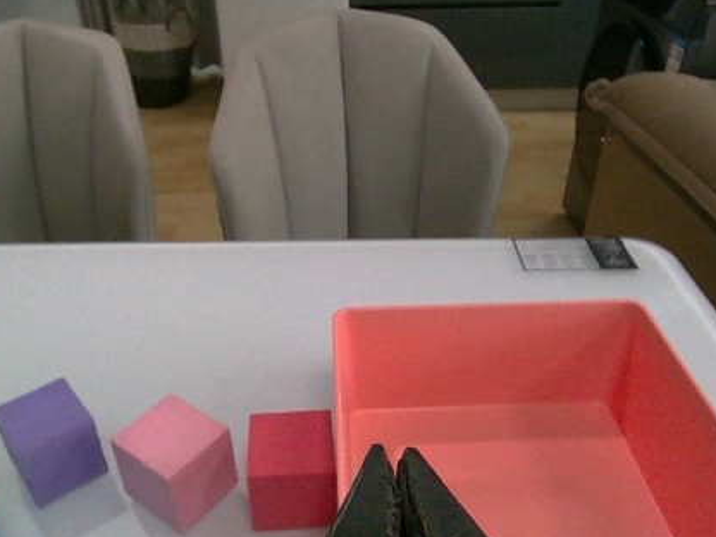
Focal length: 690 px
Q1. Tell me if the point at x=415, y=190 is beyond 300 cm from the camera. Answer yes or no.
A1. No.

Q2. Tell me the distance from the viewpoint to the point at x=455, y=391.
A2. 58.3 cm.

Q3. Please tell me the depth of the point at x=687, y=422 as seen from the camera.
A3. 47.0 cm.

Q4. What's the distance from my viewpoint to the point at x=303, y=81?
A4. 103.3 cm.

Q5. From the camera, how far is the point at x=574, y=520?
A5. 49.3 cm.

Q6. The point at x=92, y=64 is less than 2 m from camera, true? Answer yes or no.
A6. Yes.

